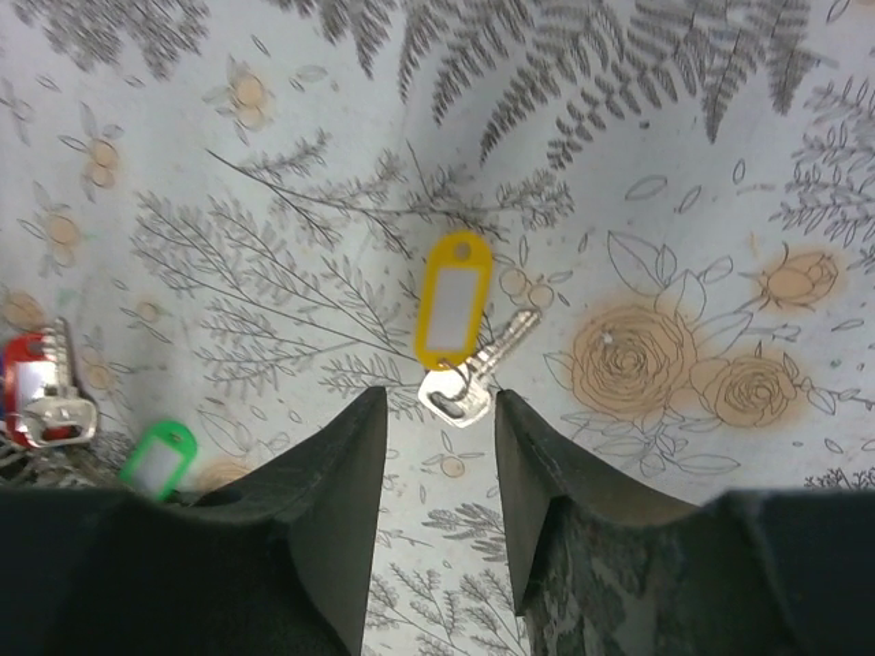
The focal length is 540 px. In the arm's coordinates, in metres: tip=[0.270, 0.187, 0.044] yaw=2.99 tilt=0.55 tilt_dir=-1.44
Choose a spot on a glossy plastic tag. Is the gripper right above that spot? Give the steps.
Glossy plastic tag: at (453, 315)
Going straight down, the gripper lands at: (461, 347)
Gap right in the picture ≈ -0.003 m
Gap up in the picture ≈ 0.012 m
Picture right, in the arm's axes = (cos(yaw), sin(yaw)) = (cos(2.99), sin(2.99)) = (-0.989, 0.151)
Picture up, in the arm's axes = (-sin(yaw), cos(yaw)) = (-0.151, -0.989)
Move = gap right × picture right + gap up × picture up = -0.003 × (-0.989, 0.151) + 0.012 × (-0.151, -0.989) = (0.001, -0.012) m
Goal = tip + move = (0.270, 0.187) + (0.001, -0.012) = (0.271, 0.175) m
Length of the move = √(0.001² + (-0.012)²) = 0.012 m
Lined up (within 0.02 m)? 0.012 < 0.02, so yes
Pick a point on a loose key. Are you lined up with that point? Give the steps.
Loose key: at (465, 391)
Going straight down, the gripper lands at: (461, 347)
Gap right in the picture ≈ 0.002 m
Gap up in the picture ≈ -0.017 m
Picture right, in the arm's axes = (cos(yaw), sin(yaw)) = (cos(2.99), sin(2.99)) = (-0.989, 0.151)
Picture up, in the arm's axes = (-sin(yaw), cos(yaw)) = (-0.151, -0.989)
Move = gap right × picture right + gap up × picture up = 0.002 × (-0.989, 0.151) + (-0.017) × (-0.151, -0.989) = (0.001, 0.017) m
Goal = tip + move = (0.270, 0.187) + (0.001, 0.017) = (0.271, 0.204) m
Length of the move = √(0.001² + 0.017²) = 0.017 m
Lined up (within 0.02 m)? 0.017 < 0.02, so yes
